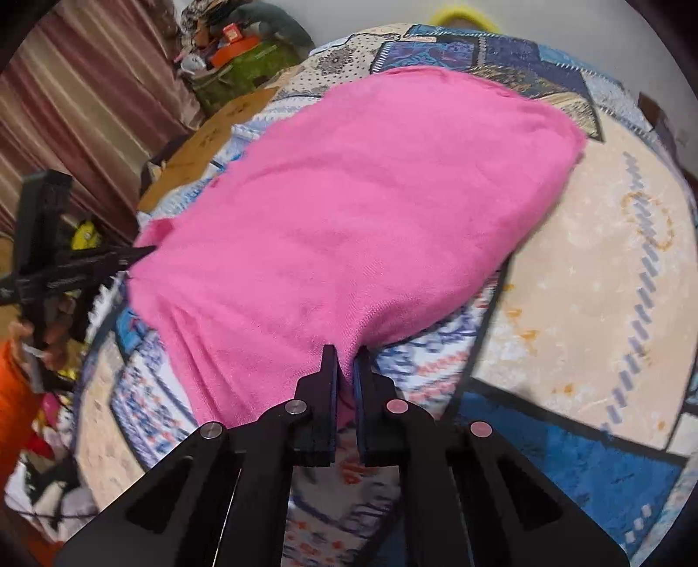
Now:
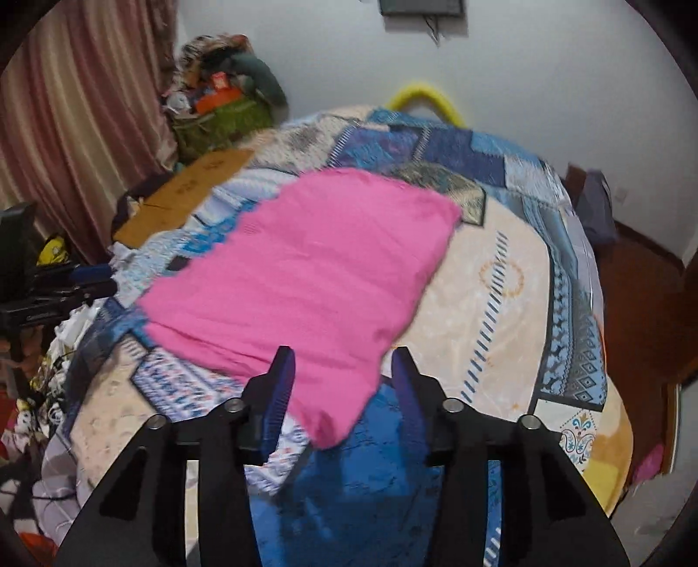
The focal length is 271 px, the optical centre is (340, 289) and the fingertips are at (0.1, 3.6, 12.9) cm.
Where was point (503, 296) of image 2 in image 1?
[656, 248]
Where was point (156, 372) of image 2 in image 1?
[132, 398]
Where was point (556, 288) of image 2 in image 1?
out of view
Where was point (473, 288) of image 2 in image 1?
[621, 231]
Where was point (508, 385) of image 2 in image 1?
[663, 394]
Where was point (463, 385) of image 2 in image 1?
[612, 396]
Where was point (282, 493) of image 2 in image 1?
out of view
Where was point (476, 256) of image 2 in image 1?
[610, 183]
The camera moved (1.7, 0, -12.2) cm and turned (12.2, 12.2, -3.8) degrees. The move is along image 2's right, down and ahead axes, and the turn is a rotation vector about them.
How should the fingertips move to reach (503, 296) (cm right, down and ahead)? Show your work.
Match in image 1: (656, 248)
Lens distortion: too large to triangulate
Estimated depth ≈ 24.1 cm
Right of the camera ≈ 16.6 cm
Down from the camera ≈ 0.7 cm
From the fingertips = (right, down, depth) - fingertips = (16.6, 0.7, 24.1) - (0.1, 3.6, 12.9) = (16.5, -2.9, 11.2) cm
Is that point where the fingertips would close? no
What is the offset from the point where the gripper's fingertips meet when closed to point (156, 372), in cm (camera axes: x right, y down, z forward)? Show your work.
Match in image 1: (132, 398)
Lens distortion: too large to triangulate
Estimated depth ≈ 19.4 cm
Right of the camera ≈ -16.6 cm
Down from the camera ≈ 7.5 cm
From the fingertips = (right, down, depth) - fingertips = (-16.6, 7.5, 19.4) - (0.1, 3.6, 12.9) = (-16.7, 3.9, 6.5) cm
Is that point where the fingertips would close? no
